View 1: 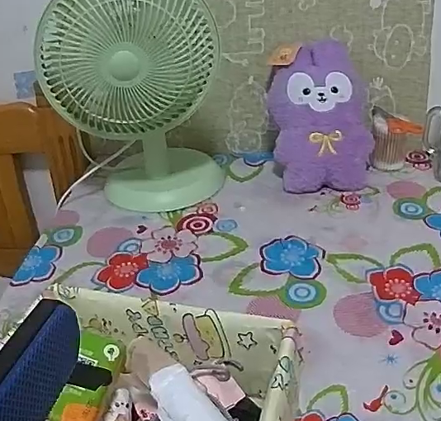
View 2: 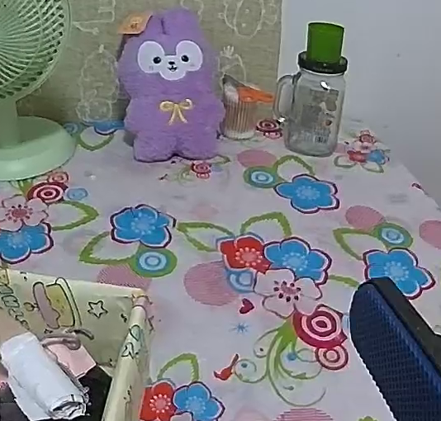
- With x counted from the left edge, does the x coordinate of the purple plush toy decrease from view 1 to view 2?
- Yes
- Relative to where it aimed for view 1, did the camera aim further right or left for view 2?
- Right
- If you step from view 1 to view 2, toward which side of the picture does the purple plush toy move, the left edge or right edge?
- Left edge
